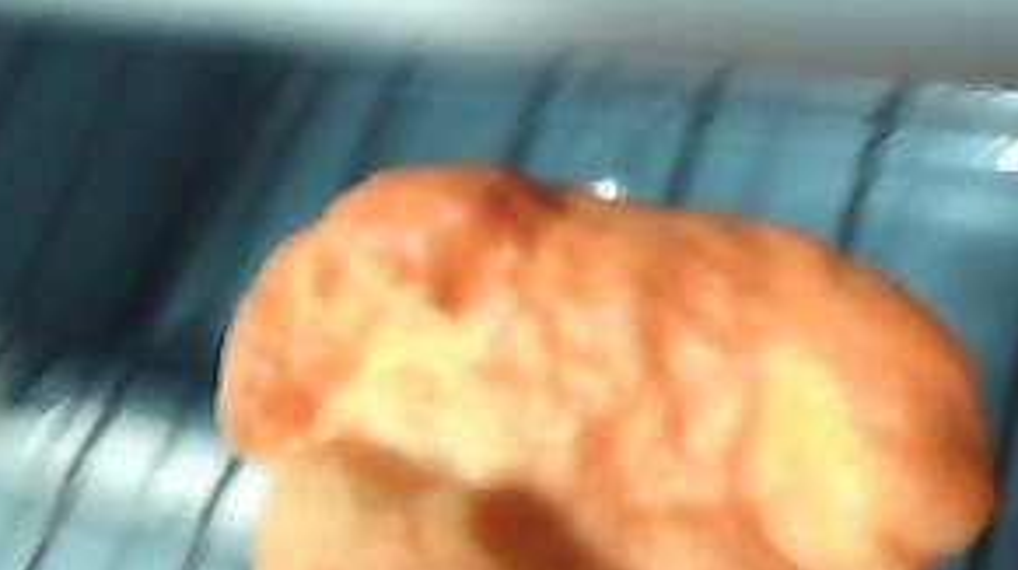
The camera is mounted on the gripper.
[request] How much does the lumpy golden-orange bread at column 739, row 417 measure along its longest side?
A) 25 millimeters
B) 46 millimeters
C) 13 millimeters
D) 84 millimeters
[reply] B
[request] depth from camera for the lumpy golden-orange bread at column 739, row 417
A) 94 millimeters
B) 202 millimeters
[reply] A
